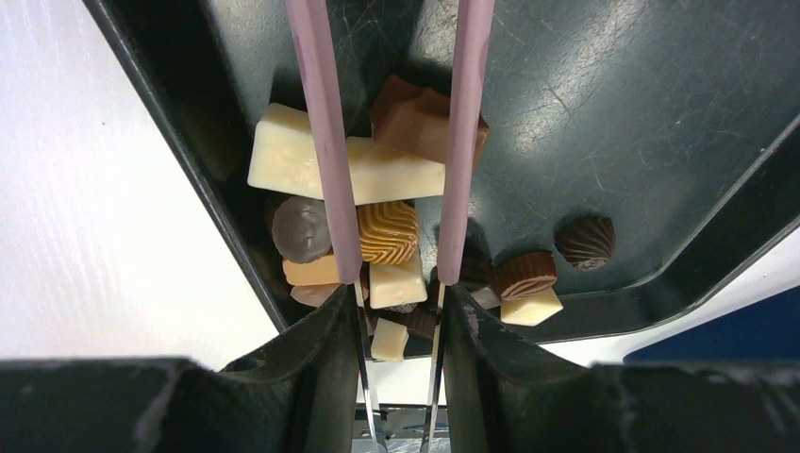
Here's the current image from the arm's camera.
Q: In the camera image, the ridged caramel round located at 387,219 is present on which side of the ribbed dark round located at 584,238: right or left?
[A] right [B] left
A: B
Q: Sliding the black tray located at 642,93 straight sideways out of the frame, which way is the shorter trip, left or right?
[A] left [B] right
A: B
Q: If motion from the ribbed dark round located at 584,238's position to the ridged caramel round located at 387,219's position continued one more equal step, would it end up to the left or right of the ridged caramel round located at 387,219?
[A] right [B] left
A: B
